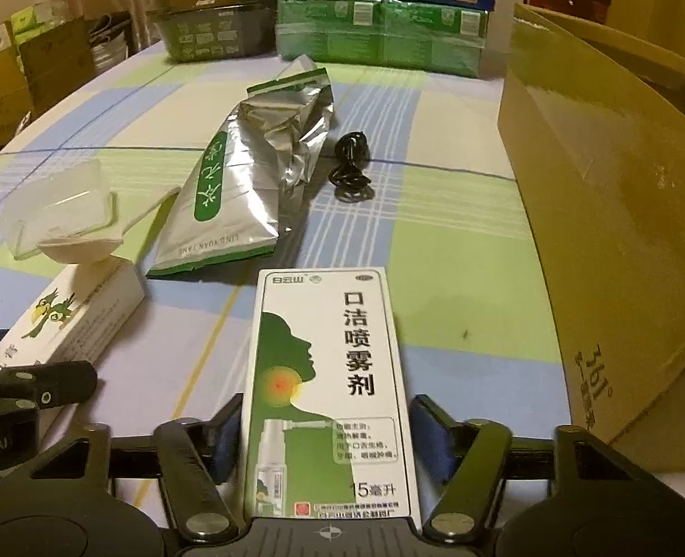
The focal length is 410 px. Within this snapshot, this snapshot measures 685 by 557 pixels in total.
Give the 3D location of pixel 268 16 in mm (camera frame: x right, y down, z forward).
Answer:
(-97, -362, 490)

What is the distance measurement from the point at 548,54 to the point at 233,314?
0.24 meters

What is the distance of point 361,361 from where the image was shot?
13.3 centimetres

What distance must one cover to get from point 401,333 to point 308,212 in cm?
10.9

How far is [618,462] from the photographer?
6.6 centimetres

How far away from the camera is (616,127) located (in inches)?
5.26

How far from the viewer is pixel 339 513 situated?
0.323 feet

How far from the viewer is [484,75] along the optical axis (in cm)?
49.0

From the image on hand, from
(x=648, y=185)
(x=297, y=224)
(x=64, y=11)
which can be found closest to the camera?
(x=648, y=185)

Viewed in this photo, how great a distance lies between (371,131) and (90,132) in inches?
11.96

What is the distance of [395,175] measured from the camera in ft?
0.99

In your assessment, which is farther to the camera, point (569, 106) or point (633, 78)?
point (569, 106)

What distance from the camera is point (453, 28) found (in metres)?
0.43

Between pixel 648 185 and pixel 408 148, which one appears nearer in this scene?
pixel 648 185

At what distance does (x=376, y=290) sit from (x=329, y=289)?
0.02 m

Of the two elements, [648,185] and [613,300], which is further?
[613,300]

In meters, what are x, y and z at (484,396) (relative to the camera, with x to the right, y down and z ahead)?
(0.062, 0.051, 0.171)

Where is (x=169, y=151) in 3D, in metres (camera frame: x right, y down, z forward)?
(-0.150, -0.113, 0.335)

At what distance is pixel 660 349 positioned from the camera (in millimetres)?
101

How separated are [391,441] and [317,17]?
1.667ft

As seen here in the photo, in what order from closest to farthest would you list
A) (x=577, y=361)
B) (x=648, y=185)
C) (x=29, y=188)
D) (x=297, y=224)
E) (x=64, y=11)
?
1. (x=648, y=185)
2. (x=577, y=361)
3. (x=297, y=224)
4. (x=29, y=188)
5. (x=64, y=11)

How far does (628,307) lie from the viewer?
0.12 metres

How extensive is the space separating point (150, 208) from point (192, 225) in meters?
0.07
